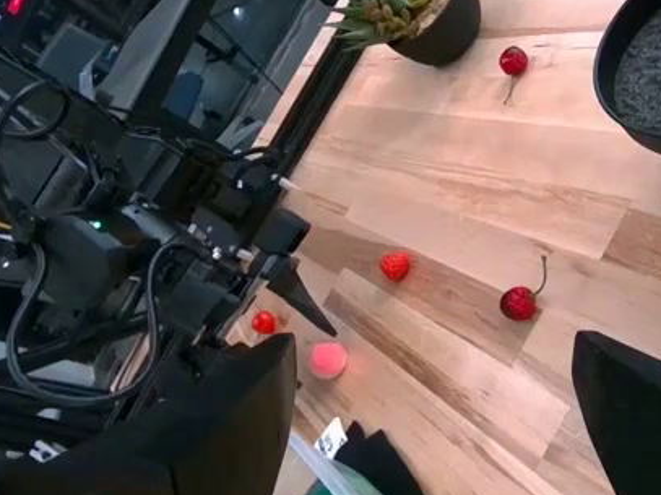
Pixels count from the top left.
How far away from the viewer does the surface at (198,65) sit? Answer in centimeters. Close to 348.2 cm.
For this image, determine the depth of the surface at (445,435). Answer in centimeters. Close to 34.5 cm.
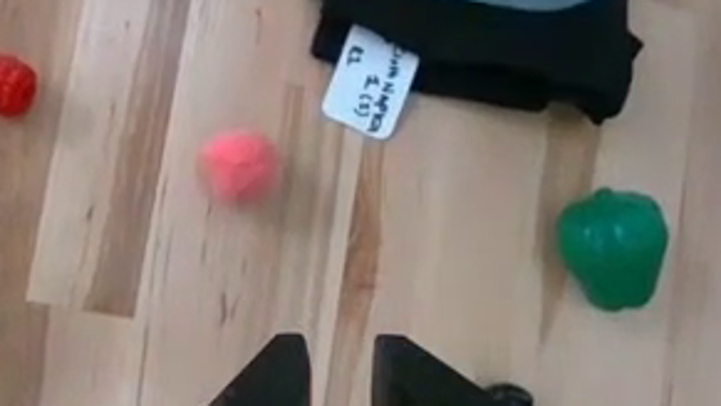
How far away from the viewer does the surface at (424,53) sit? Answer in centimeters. Close to 37.3 cm.
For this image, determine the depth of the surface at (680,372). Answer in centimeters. Close to 42.5 cm.
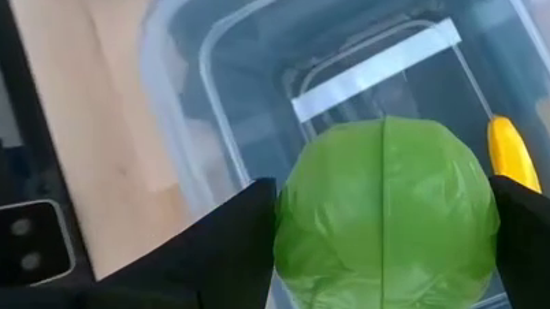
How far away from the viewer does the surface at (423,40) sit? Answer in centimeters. Close to 18.9 cm.
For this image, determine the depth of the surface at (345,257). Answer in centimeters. Close to 8.6 cm.
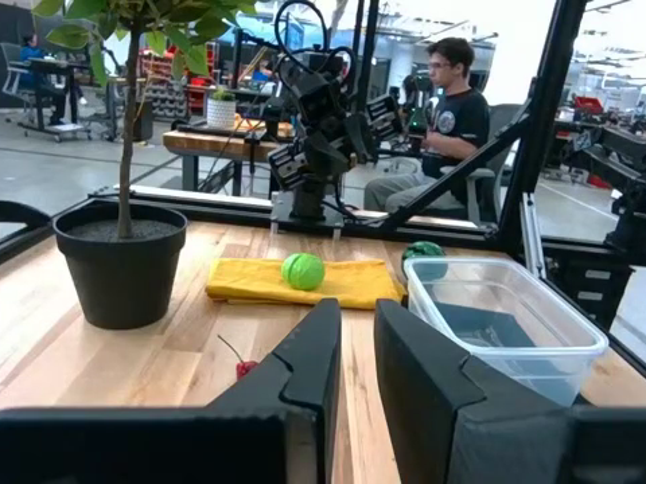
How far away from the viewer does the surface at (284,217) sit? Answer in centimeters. Close to 77.7 cm.
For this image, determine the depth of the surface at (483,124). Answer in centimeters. Close to 202.3 cm.
